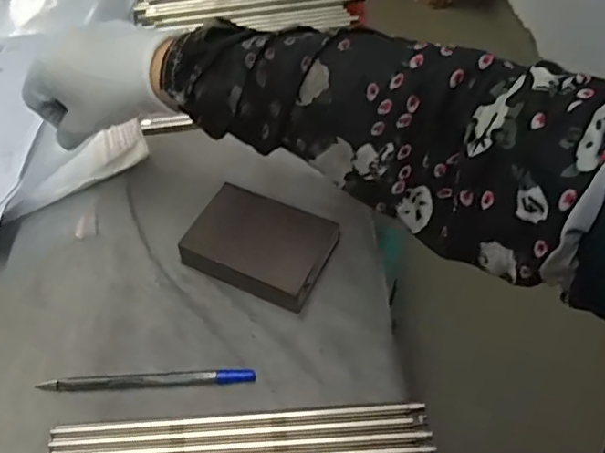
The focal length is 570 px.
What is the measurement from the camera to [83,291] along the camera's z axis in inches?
16.20

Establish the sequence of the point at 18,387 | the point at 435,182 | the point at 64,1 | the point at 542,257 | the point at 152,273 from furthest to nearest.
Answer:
the point at 64,1, the point at 152,273, the point at 18,387, the point at 435,182, the point at 542,257

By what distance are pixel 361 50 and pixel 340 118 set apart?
0.120 ft

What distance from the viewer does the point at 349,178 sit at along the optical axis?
339mm

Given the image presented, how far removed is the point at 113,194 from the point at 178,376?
0.171 meters

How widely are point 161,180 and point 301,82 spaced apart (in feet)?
0.678

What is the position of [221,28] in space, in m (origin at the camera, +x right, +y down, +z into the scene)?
(-0.048, -0.116, 0.338)

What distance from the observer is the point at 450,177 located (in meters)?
0.309

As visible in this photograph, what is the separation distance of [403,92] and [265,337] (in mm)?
184

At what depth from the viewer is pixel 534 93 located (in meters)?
0.274

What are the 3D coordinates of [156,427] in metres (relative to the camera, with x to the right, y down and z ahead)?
(-0.089, 0.123, 0.343)

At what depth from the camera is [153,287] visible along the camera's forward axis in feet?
1.338

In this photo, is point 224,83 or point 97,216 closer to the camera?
point 224,83

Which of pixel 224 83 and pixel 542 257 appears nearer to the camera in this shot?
pixel 542 257

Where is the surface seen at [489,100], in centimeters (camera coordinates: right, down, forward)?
(8.9, -6.1, 28.7)

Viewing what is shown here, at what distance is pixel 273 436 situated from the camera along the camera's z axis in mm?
338

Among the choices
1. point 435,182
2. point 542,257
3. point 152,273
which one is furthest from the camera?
point 152,273

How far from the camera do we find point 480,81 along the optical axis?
11.46 inches

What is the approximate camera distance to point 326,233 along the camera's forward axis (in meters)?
0.414

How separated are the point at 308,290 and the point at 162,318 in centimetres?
10.4

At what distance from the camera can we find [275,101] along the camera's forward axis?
320 millimetres

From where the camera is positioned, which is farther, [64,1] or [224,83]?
[64,1]

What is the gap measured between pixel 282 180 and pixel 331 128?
0.585ft
